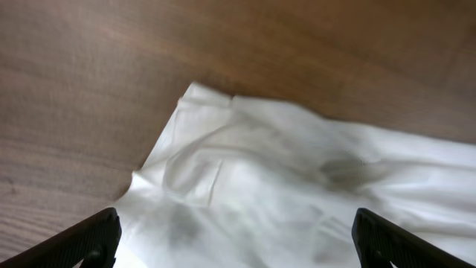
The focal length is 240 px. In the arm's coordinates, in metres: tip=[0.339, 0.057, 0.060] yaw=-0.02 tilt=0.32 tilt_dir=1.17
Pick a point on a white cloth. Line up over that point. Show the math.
White cloth: at (255, 181)
Spot straight below the gripper: (224, 167)
Offset right in the picture: about 0.021 m
Offset up in the picture: about -0.010 m
Picture right, in the arm's axes = (cos(yaw), sin(yaw)) = (cos(-0.02), sin(-0.02)) = (1.000, -0.020)
Picture up, in the arm's axes = (-sin(yaw), cos(yaw)) = (0.020, 1.000)
Move = offset right * picture right + offset up * picture up = 0.021 * (1.000, -0.020) + (-0.010) * (0.020, 1.000) = (0.021, -0.010) m
Target = tip + move = (0.339, 0.057) + (0.021, -0.010) = (0.360, 0.047) m
Distance to move = sqrt(0.021^2 + (-0.010)^2) = 0.023 m
Lined up before the move (within 0.02 m)? 0.023 >= 0.02, so no
